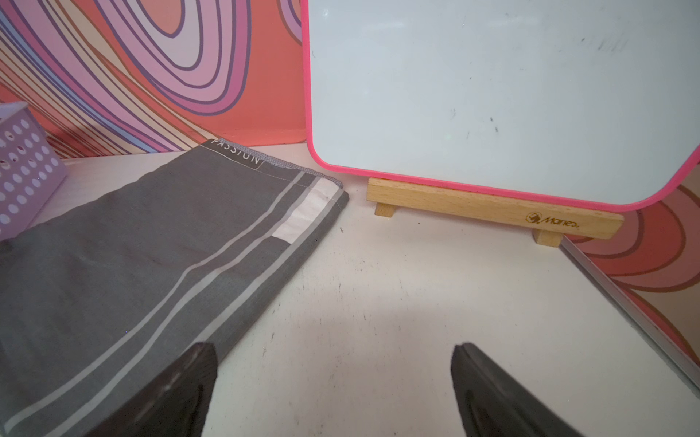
Q: Does the spot at pixel (x=172, y=180) fall at a range of less than 0.4 m from the camera? (Y/N)
A: Y
Q: Depth to the spot at pixel (x=230, y=114), please.
A: 0.385 m
Q: Check: the spot at pixel (x=470, y=180) nearer than 0.1 m to camera? (Y/N)
A: N
Q: Tell me the distance from the viewpoint to the spot at pixel (x=540, y=90).
A: 0.172 m
Q: How far does the camera sit from the spot at pixel (x=628, y=124)?
A: 0.170 m
Q: I'd like the distance from the camera to the spot at pixel (x=510, y=191).
A: 0.209 m
Q: Would you say the spot at pixel (x=365, y=139) lies more than 0.1 m from where the camera is? (Y/N)
A: Y
